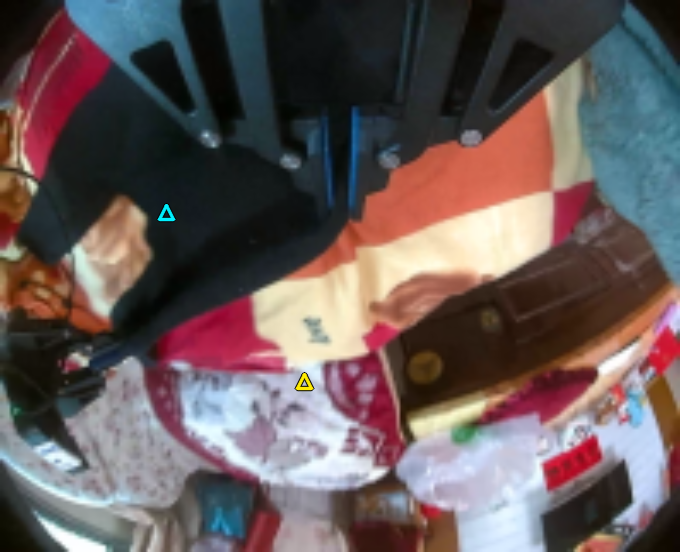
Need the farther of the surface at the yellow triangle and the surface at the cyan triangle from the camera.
surface at the yellow triangle
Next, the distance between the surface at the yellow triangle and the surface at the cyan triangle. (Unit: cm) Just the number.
28.1
